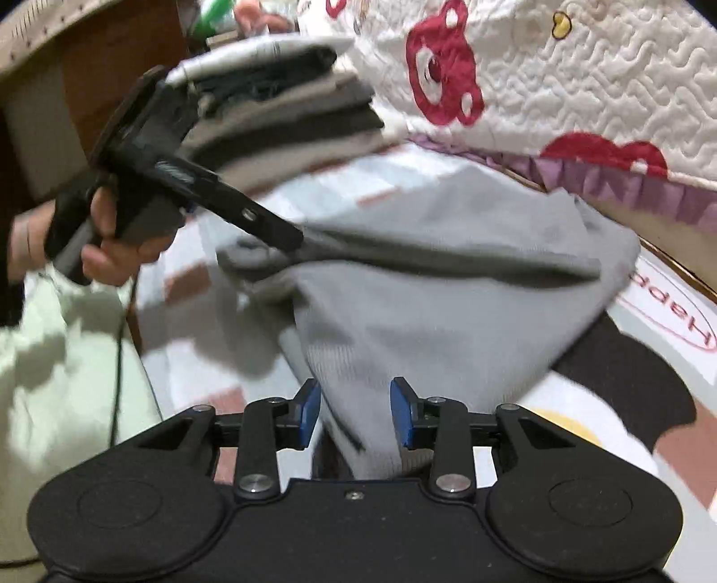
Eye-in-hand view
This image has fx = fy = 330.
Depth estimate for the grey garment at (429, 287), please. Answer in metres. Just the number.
0.232
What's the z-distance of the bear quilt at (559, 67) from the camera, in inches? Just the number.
10.6
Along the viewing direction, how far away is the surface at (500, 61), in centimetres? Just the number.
34.1
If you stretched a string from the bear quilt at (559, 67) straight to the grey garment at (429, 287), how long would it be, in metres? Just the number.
0.359
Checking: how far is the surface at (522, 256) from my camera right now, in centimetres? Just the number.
22.8
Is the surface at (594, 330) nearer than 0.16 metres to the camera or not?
no
